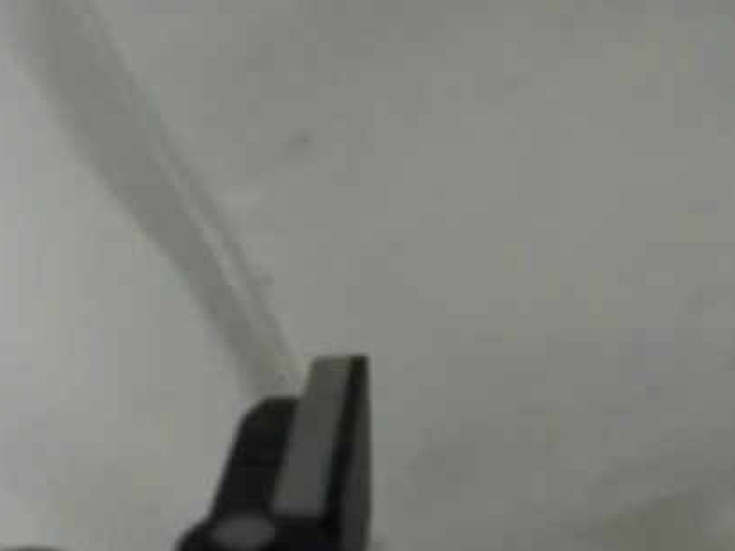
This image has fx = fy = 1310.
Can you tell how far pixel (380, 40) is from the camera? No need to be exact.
About 9in
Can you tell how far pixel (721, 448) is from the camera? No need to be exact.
About 10in
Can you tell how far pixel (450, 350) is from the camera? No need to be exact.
About 10in
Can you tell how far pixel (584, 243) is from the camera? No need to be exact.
About 9in
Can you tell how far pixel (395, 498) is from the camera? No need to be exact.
About 10in
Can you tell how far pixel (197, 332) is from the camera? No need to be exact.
About 10in
